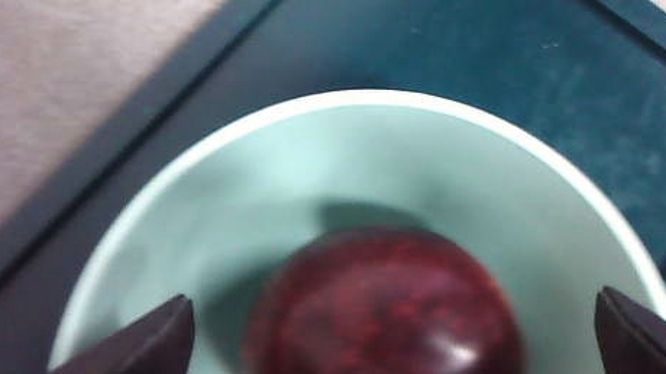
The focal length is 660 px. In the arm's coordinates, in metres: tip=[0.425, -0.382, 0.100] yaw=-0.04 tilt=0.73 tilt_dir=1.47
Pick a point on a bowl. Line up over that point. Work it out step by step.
Bowl: at (310, 165)
Spot straight below the gripper: (399, 318)
Error right in the picture ≈ -0.022 m
Error up in the picture ≈ 0.037 m
Picture right, in the arm's axes = (cos(yaw), sin(yaw)) = (cos(-0.04), sin(-0.04)) = (0.999, -0.040)
Picture up, in the arm's axes = (-sin(yaw), cos(yaw)) = (0.040, 0.999)
Move = error right · picture right + error up · picture up = -0.022 · (0.999, -0.040) + 0.037 · (0.040, 0.999) = (-0.020, 0.038) m
Target = tip + move = (0.425, -0.382) + (-0.020, 0.038) = (0.405, -0.344) m
Distance to move = √((-0.020)² + 0.038²) = 0.043 m
Already lined up (within 0.02 m)? 0.043 ≥ 0.02, so no
